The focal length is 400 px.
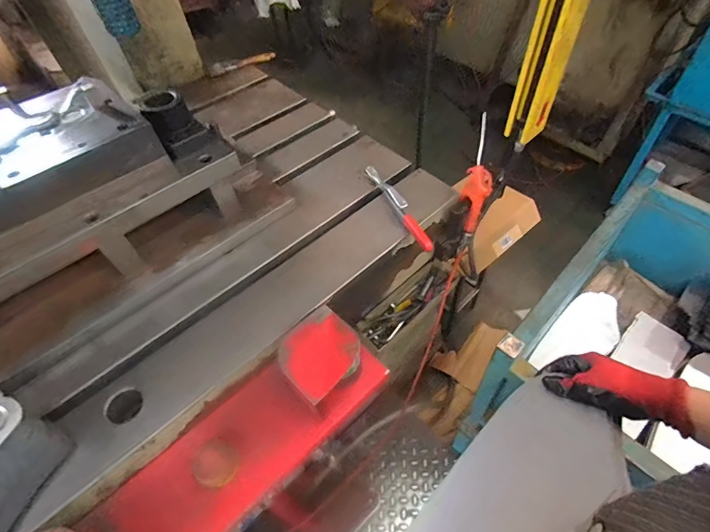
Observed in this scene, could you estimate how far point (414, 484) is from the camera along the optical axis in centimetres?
124.5

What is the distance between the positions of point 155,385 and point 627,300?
3.857 feet

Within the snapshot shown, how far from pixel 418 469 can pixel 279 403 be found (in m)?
0.822

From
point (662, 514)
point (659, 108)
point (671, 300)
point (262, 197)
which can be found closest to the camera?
point (662, 514)

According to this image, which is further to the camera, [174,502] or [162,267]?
[162,267]

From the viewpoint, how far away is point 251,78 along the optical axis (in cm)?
118.5

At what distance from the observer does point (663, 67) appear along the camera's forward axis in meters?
1.992

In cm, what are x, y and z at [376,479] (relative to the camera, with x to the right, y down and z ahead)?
(7.2, 67.1, 125.2)

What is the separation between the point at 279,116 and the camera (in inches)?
42.12

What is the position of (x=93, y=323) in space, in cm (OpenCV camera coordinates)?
(-42.7, 9.6, 69.9)

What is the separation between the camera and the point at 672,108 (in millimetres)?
1749

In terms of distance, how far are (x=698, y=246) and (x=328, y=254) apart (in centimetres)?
95.1

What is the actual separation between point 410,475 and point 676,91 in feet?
6.460

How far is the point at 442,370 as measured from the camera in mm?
1736

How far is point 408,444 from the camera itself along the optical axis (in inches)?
52.47

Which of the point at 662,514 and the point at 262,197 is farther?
the point at 262,197

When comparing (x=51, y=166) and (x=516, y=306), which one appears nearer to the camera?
(x=51, y=166)

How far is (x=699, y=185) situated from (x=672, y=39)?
2.500 feet

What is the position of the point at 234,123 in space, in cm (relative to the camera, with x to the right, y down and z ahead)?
(-30.5, -36.5, 105.7)

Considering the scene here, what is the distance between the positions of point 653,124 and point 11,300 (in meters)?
2.498

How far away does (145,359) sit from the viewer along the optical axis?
651 millimetres

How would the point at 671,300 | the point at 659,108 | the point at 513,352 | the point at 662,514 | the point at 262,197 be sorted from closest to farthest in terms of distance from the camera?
1. the point at 662,514
2. the point at 513,352
3. the point at 262,197
4. the point at 671,300
5. the point at 659,108

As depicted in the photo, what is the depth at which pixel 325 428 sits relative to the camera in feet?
2.170
